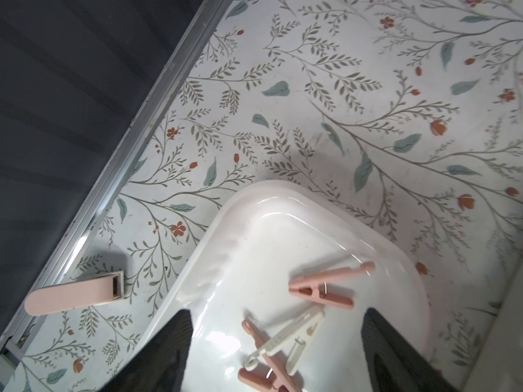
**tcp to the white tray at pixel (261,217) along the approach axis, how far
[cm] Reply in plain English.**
The approach-axis offset between the TCP and the white tray at pixel (261,217) is 12.5 cm.

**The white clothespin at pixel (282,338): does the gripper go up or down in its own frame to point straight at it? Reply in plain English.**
For pointing at the white clothespin at pixel (282,338), the required vertical shift in the gripper frame is down.

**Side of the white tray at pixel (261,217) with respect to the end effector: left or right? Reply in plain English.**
The white tray at pixel (261,217) lies to the gripper's left.

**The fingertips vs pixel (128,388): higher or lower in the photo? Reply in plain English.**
In the photo, the fingertips appear higher than pixel (128,388).

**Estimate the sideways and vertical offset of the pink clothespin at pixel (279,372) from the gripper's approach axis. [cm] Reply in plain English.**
To center the pink clothespin at pixel (279,372) on the tool axis, the gripper moves 0.3 cm to the right and 12.8 cm down.

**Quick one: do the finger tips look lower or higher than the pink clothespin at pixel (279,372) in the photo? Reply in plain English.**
The finger tips are higher in the photo.

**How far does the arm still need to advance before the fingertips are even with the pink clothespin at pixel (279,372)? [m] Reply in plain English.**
The forward offset of the pink clothespin at pixel (279,372) from the gripper's fingertips along the gripper's pointing direction is 0.044 m.

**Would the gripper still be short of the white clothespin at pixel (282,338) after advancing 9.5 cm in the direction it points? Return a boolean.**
False

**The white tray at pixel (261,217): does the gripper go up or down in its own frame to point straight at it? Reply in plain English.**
In the gripper's own frame, pointing straight at the white tray at pixel (261,217) requires the gripper to move down.

